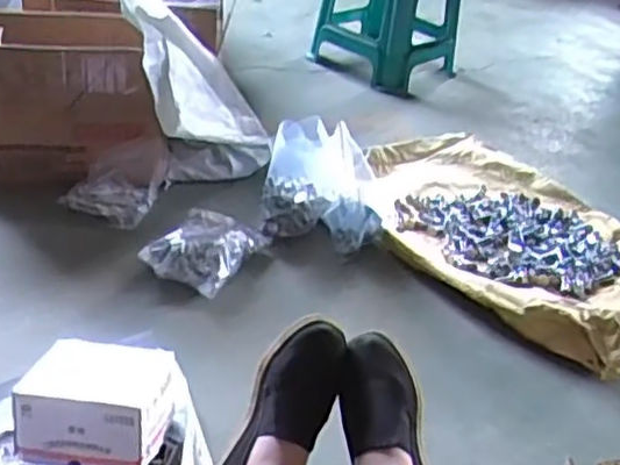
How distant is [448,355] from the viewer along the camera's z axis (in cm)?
112.0

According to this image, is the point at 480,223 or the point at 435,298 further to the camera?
the point at 480,223

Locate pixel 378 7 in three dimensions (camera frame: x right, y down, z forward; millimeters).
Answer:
(194, -636, 2127)

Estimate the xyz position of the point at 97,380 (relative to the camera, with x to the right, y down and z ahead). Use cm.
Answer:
(-24.5, 17.1, 87.2)

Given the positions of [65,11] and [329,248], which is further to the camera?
[65,11]

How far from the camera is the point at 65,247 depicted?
128.2 cm

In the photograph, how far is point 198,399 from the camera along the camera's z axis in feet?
3.286

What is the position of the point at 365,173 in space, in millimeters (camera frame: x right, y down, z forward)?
(103, -108, 1381)

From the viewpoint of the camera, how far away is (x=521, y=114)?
1.948 meters

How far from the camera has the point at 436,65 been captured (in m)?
2.199

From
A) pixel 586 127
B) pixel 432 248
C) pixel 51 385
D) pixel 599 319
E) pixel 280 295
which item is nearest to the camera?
pixel 51 385

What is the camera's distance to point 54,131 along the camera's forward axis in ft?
4.495

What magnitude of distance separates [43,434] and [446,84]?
1.660 meters

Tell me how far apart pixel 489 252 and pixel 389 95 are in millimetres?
728

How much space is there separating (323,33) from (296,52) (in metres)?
0.114

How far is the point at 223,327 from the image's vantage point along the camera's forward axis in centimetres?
114.5

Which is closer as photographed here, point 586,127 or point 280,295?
point 280,295

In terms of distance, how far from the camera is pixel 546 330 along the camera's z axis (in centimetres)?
112.7

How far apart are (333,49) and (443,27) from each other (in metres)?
0.323

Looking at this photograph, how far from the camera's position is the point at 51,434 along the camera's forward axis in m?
0.828

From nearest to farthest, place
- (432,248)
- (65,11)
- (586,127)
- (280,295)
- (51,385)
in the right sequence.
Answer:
(51,385) → (280,295) → (432,248) → (65,11) → (586,127)

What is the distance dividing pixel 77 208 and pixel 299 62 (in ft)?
3.321

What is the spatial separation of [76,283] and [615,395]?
833 mm
